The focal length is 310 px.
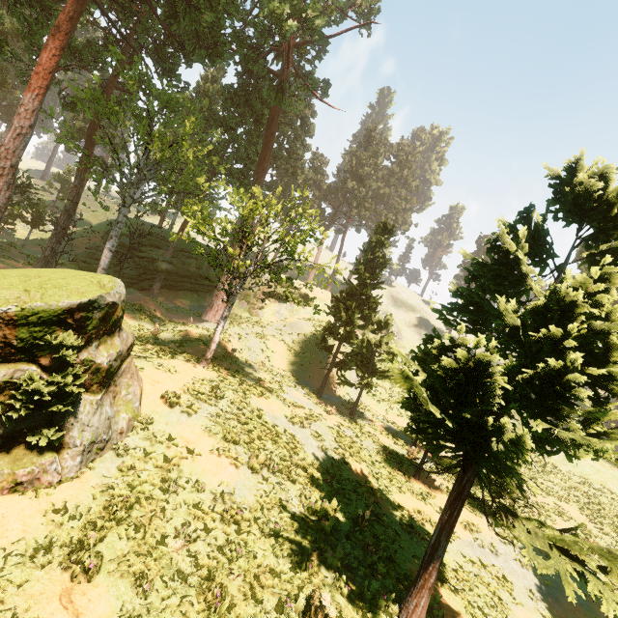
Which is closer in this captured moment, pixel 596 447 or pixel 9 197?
pixel 596 447

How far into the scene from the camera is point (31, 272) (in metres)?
8.11

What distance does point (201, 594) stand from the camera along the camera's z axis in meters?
6.85

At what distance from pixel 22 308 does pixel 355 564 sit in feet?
37.2

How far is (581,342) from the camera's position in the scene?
6.73 m

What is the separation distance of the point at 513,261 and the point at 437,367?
14.1 feet

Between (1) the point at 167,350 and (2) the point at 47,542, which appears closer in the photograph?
(2) the point at 47,542

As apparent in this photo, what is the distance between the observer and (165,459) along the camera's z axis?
985 cm

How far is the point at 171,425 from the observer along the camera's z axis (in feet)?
36.1

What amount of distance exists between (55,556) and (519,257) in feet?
40.3

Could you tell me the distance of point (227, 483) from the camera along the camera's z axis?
1001 cm

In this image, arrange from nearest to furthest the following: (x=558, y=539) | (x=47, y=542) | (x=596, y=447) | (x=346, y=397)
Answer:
1. (x=596, y=447)
2. (x=47, y=542)
3. (x=558, y=539)
4. (x=346, y=397)

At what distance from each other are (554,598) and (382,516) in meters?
8.87

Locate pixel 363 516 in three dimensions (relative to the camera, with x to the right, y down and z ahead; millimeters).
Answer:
(2173, 8248, 12305)

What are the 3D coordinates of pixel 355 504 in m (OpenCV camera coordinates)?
(1.94, 8.09, 12.79)

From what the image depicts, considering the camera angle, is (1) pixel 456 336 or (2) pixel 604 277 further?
(1) pixel 456 336

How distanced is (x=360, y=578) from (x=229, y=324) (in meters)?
21.8

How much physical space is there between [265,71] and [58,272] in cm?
2366

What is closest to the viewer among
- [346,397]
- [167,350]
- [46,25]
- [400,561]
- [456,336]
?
[400,561]

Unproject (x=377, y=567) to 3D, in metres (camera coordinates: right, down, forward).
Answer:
(2.20, 8.35, 9.98)

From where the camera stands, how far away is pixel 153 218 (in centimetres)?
6881

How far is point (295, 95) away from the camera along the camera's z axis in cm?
2494

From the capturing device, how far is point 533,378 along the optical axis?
20.7 ft
